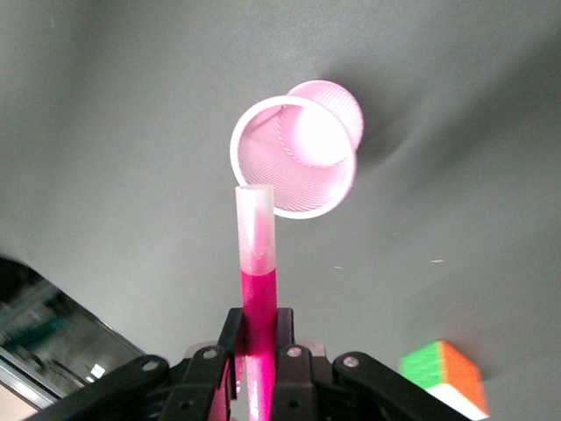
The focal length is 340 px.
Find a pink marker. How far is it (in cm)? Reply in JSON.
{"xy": [258, 289], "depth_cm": 14.3}
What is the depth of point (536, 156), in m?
0.28
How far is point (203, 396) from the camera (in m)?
0.09
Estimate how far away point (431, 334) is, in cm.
39.9
